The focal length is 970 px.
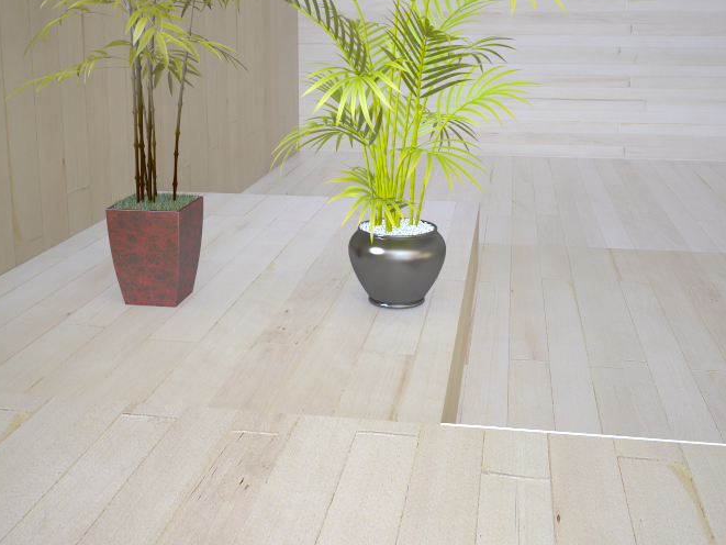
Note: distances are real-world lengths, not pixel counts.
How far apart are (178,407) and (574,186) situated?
13.1 ft

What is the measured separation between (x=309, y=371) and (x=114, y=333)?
54 centimetres

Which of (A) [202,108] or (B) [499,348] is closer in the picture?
(B) [499,348]

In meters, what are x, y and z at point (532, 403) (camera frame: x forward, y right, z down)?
(2.65, 0.45, 0.35)

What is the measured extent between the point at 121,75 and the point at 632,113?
3865 mm

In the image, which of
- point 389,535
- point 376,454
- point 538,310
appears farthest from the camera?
point 538,310

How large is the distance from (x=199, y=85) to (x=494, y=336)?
214 centimetres

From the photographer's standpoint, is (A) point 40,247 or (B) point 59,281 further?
(A) point 40,247

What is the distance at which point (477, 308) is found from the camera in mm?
3426

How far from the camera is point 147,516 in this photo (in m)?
1.57

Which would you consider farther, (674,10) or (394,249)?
(674,10)

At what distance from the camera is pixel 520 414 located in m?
2.58

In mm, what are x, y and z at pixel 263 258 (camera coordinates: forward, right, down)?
(3039, -313, -44)

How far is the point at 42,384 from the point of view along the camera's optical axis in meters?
2.07

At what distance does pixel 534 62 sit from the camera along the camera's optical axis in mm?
6388

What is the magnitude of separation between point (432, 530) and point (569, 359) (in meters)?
1.52

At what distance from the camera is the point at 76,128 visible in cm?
328

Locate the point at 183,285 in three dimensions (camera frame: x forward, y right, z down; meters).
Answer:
(2.60, -0.48, 0.03)

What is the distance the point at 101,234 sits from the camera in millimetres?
3331

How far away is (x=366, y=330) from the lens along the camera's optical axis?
7.91 feet

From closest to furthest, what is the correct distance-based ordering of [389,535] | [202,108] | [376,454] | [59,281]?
[389,535]
[376,454]
[59,281]
[202,108]

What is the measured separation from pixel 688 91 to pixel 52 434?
5409mm

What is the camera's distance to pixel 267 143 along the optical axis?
590cm
